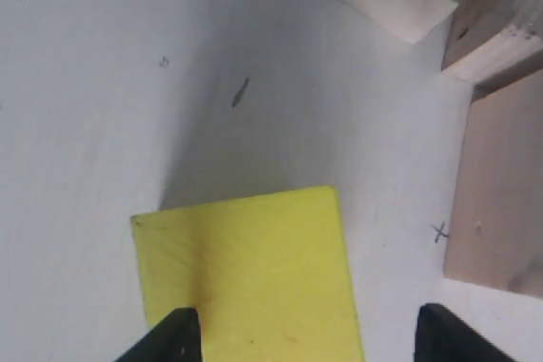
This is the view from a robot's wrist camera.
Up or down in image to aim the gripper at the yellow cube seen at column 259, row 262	up
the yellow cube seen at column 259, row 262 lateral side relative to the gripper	left
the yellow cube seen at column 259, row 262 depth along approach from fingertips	0.9 inches
